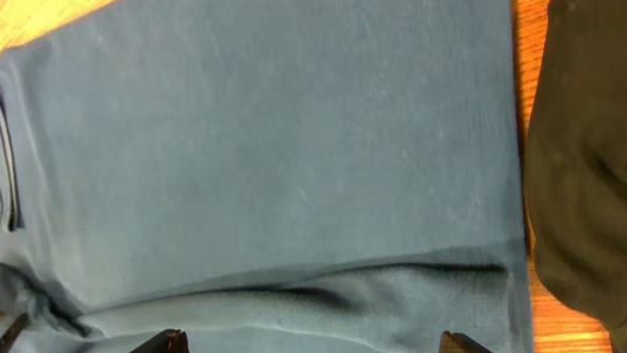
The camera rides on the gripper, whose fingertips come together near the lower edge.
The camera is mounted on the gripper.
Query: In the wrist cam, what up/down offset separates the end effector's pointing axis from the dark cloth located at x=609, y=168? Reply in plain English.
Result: 19 mm up.
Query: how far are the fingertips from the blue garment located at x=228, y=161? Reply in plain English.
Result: Close to 206 mm.
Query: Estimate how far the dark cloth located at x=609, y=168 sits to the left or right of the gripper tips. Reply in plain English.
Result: That's 126 mm to the right.
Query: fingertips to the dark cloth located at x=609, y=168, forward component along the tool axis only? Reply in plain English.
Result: The dark cloth located at x=609, y=168 is 83 mm ahead.
